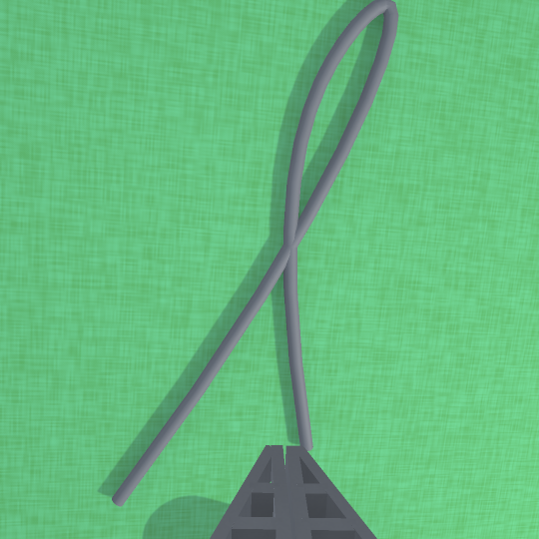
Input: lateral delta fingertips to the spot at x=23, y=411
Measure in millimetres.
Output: left 114
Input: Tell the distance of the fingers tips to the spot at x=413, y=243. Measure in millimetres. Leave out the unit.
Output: 140
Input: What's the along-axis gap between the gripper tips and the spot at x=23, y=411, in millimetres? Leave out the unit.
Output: 74
